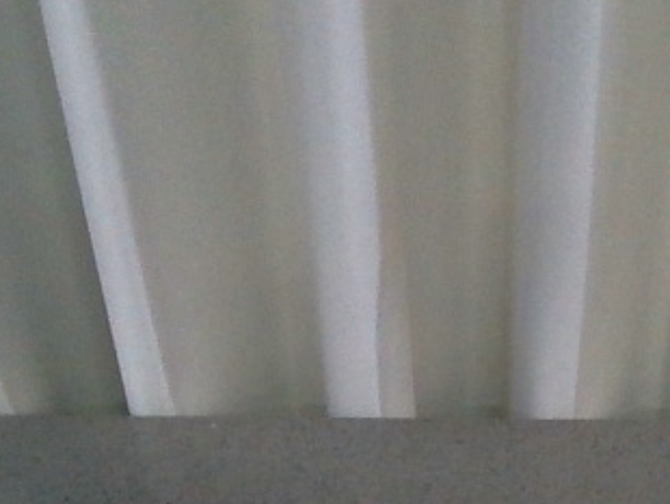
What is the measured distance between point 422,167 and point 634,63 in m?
0.15

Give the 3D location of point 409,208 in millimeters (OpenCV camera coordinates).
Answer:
(52, -29, 597)

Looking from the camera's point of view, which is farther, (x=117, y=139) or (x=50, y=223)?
(x=50, y=223)

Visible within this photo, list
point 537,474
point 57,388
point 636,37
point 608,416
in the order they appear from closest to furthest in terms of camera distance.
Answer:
point 636,37 < point 537,474 < point 608,416 < point 57,388

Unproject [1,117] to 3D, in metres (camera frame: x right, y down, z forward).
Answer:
(-0.223, -0.088, 0.629)

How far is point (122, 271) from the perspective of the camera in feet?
2.02

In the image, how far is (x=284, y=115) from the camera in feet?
2.01

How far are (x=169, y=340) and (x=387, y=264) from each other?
17.1 cm

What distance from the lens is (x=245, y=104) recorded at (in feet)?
2.01

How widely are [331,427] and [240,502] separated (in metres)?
0.10

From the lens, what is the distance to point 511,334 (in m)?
0.66

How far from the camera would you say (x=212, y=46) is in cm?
58.6

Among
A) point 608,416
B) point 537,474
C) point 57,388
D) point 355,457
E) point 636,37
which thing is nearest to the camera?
point 636,37

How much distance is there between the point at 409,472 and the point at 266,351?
0.563ft

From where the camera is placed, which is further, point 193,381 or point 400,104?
point 193,381

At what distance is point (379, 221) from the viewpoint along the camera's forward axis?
22.78 inches

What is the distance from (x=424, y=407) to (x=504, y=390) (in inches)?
2.66

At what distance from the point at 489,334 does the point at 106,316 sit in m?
0.30

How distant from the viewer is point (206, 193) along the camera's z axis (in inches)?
24.40

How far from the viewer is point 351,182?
57.5 centimetres

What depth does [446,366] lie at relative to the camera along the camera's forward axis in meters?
0.67

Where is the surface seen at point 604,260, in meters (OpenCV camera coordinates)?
(0.186, 0.005, 0.580)
